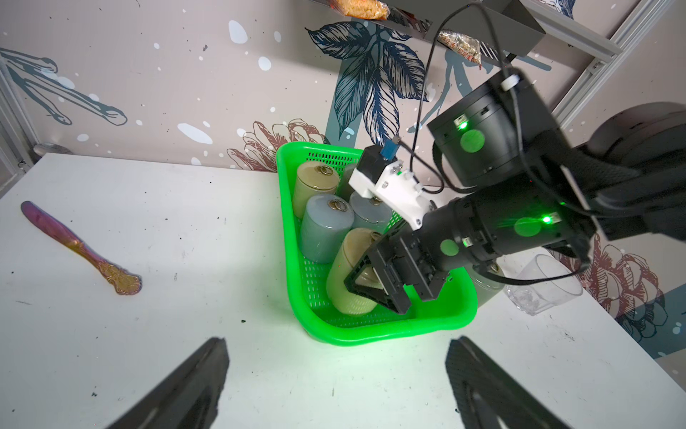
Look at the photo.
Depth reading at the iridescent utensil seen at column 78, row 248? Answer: 32.5 centimetres
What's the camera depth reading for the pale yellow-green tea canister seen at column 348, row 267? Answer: 28.3 centimetres
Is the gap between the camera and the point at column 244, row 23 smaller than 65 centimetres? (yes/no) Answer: Yes
